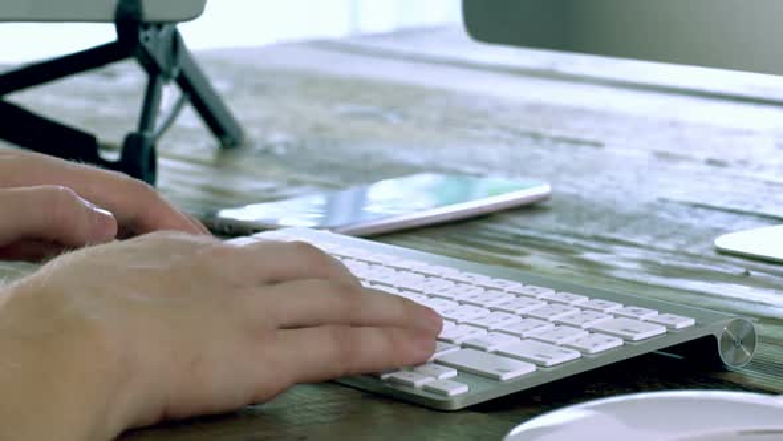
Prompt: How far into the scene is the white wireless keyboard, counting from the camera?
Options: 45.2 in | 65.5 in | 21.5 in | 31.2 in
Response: 31.2 in

